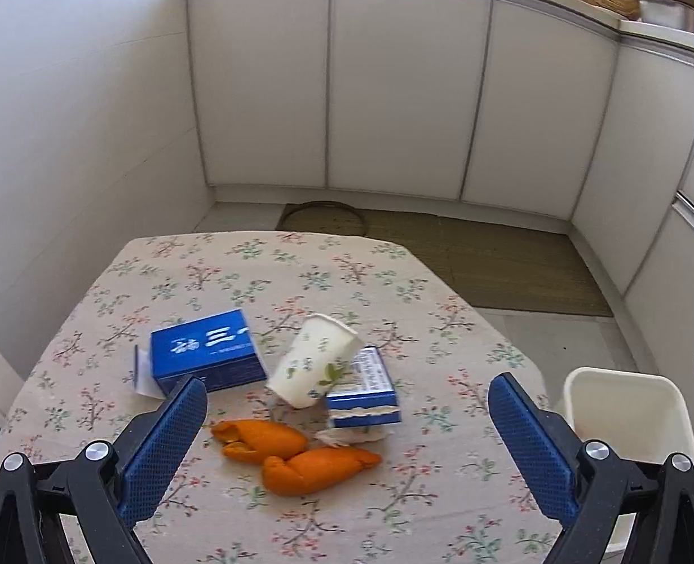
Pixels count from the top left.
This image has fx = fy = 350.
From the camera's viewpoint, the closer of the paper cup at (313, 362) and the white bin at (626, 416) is the paper cup.
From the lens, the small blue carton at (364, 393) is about 276 millimeters away.
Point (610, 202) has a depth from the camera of 746 millimeters.
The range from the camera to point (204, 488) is 242 millimeters.
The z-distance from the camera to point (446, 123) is 846 millimeters.
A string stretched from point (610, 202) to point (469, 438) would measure 855 millimeters.
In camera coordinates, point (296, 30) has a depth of 712 millimeters.
